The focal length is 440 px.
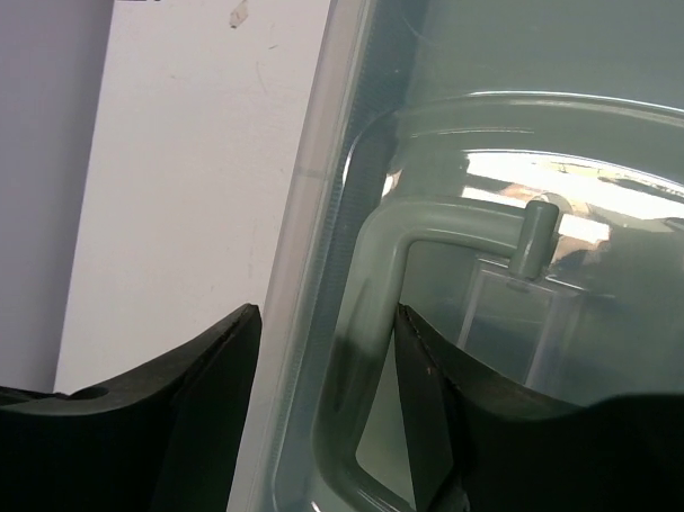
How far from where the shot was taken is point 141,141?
0.59 metres

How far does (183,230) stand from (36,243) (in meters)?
0.32

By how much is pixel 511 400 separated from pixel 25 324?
841mm

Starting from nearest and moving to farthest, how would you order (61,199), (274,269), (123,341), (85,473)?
(85,473)
(274,269)
(123,341)
(61,199)

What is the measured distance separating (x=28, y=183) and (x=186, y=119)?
11.86 inches

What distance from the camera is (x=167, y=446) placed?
0.07 meters

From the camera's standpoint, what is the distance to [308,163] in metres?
0.43

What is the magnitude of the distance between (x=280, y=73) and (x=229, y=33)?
9.7cm

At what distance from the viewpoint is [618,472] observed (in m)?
0.03

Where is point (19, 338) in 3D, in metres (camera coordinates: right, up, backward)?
(-0.524, -0.134, -0.710)

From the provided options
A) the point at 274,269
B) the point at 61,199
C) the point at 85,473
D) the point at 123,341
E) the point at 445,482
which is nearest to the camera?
the point at 85,473

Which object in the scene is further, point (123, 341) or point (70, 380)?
point (70, 380)

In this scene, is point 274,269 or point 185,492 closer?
point 185,492

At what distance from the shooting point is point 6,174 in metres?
0.62

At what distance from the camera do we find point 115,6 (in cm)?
62.5

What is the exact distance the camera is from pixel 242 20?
0.48 meters

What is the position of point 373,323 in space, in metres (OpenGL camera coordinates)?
(0.010, -0.022, -0.142)

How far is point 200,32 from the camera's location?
0.52m

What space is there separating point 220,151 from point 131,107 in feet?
0.65

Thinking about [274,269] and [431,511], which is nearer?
[431,511]

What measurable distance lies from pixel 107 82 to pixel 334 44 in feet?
1.31

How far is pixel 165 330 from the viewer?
56.4 centimetres

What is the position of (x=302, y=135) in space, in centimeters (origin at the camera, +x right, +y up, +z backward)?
(-3.9, 11.9, -43.8)
